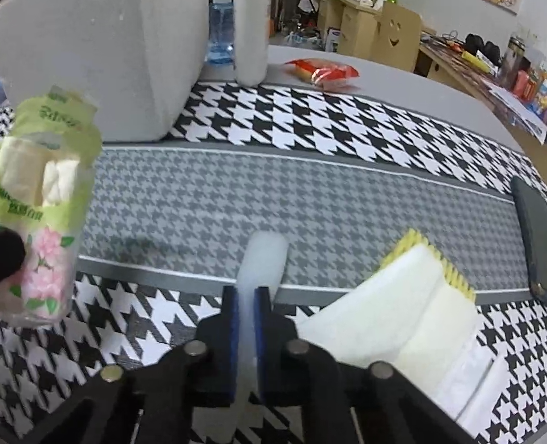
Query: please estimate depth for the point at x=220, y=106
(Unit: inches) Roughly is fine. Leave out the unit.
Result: 10
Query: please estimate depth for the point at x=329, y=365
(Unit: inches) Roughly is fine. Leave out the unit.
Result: 3
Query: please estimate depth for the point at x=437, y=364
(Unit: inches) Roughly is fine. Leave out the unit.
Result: 4
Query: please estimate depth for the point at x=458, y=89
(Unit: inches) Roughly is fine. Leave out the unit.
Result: 23
